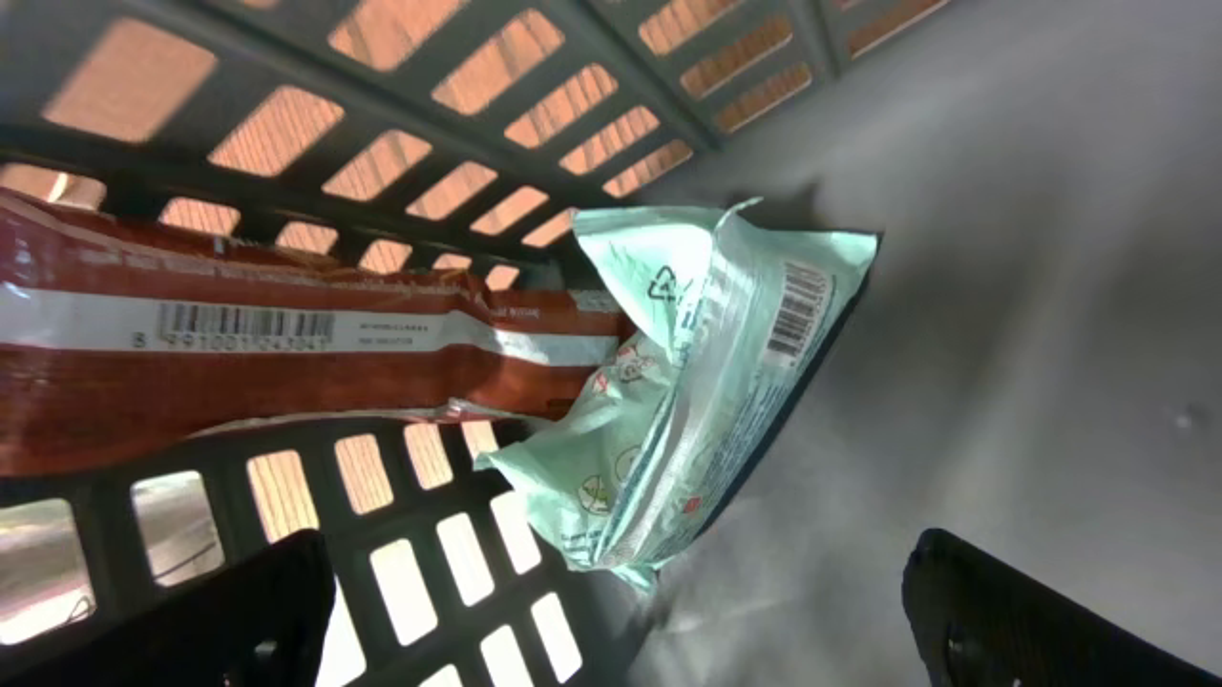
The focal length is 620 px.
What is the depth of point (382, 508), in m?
0.168
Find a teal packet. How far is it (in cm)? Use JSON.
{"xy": [732, 292], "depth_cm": 15.1}
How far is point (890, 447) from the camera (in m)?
0.177
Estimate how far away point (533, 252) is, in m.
0.200
